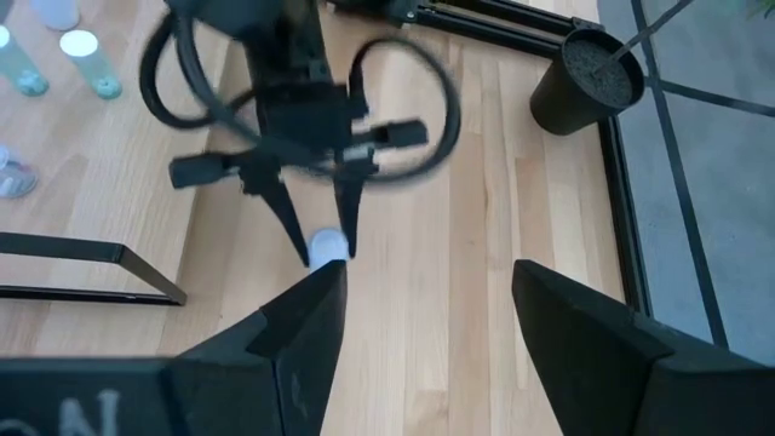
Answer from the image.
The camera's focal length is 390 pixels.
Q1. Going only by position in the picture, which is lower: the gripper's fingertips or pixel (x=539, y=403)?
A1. Pixel (x=539, y=403).

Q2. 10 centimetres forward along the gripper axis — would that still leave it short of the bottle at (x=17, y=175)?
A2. Yes.

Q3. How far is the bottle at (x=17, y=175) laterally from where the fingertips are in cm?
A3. Left by 31.2 centimetres.

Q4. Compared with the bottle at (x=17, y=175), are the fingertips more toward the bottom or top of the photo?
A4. Bottom.

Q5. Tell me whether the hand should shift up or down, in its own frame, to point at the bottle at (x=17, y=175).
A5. Down.

